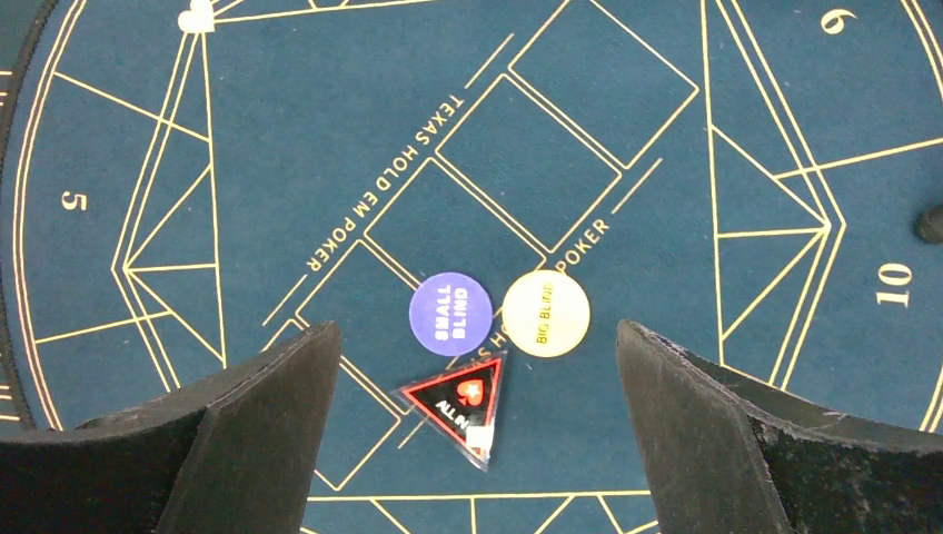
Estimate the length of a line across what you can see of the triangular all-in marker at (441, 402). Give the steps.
Actual size: about 5.4 cm
Edge pixels: (402, 397), (495, 411)
Size in the image = sqrt((495 - 402)^2 + (411 - 397)^2) = 94 px
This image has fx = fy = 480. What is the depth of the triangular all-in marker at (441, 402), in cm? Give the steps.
Depth = focal length * actual size / size in the image = 480 * 5.4 / 94 = 27.6 cm
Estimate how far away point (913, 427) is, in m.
0.259
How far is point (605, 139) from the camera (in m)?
0.270
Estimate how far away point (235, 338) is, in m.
0.289
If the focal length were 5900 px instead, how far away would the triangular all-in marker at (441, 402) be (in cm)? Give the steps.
Depth = focal length * actual size / size in the image = 5900 * 5.4 / 94 = 338.9 cm
